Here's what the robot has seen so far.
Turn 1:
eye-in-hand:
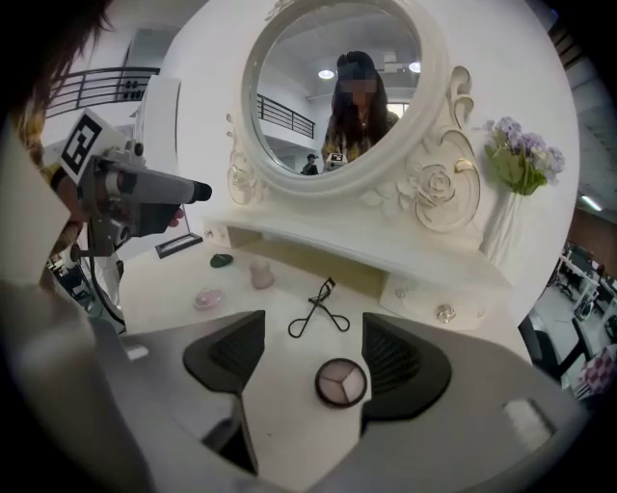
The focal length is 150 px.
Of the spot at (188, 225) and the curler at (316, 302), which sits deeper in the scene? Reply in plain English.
Between the spot at (188, 225) and the curler at (316, 302), the more distant from the lens is the spot at (188, 225).

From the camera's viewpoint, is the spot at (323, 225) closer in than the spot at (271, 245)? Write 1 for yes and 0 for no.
1

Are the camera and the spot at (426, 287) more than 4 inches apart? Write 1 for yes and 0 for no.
1

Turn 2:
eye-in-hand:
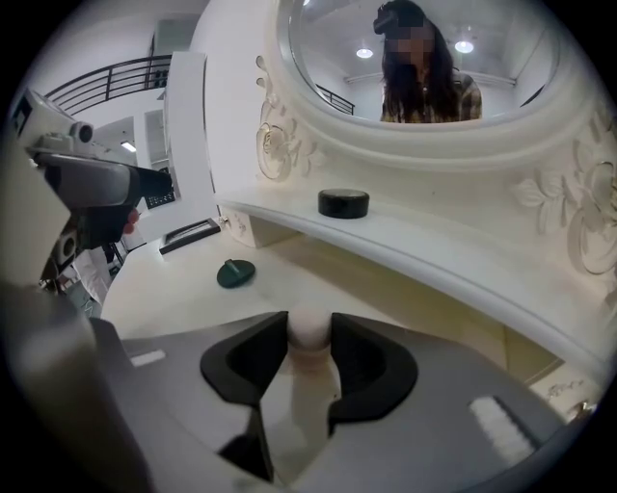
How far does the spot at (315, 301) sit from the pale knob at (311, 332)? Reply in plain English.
Measured in 3D, the distance from the pale knob at (311, 332) to the spot at (315, 301) is 2.5 inches.

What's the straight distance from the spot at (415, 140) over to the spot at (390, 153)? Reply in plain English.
Measured in 3D, the distance from the spot at (415, 140) to the spot at (390, 153) is 1.2 inches.

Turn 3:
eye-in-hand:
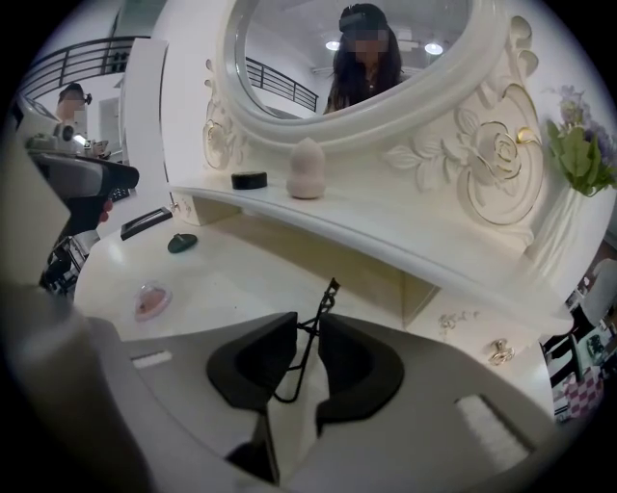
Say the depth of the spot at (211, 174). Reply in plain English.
From where the picture was taken, the spot at (211, 174) is about 12.9 inches away.

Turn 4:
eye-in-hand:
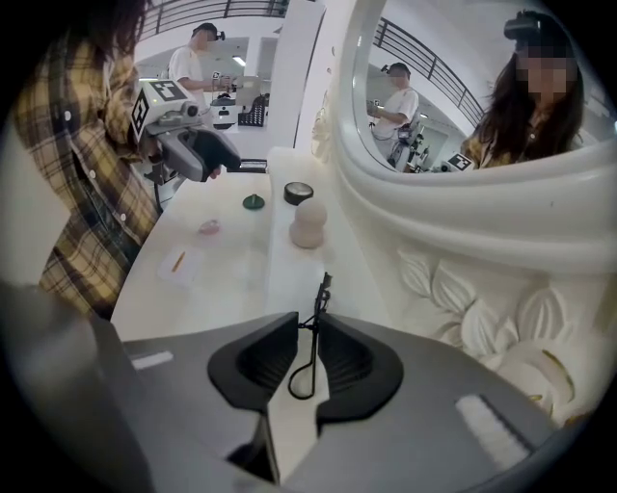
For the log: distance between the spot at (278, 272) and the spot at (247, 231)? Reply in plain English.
Measured point to point, the spot at (278, 272) and the spot at (247, 231) are 7.3 inches apart.

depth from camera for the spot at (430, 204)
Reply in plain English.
The spot at (430, 204) is at a depth of 3.2 inches.

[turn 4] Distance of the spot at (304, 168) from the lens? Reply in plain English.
Looking through the camera, the spot at (304, 168) is about 13.5 inches away.

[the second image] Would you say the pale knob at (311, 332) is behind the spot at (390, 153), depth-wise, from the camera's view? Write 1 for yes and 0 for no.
0

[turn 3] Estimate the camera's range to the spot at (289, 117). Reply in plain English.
The distance between the camera and the spot at (289, 117) comes out to 8.2 inches.

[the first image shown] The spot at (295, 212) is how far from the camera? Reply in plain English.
The spot at (295, 212) lies at roughly 14.4 inches from the camera.

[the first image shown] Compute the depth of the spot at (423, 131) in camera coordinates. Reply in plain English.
The camera sees the spot at (423, 131) at a depth of 6.5 inches.

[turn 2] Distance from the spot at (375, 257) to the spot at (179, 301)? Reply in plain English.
In the real scene, the spot at (179, 301) and the spot at (375, 257) are separated by 9.2 inches, point to point.

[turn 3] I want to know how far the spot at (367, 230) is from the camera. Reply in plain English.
Seen from the camera, the spot at (367, 230) lies at a depth of 3.7 inches.

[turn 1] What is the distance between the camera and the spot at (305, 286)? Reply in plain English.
The spot at (305, 286) is at a depth of 10.0 inches.

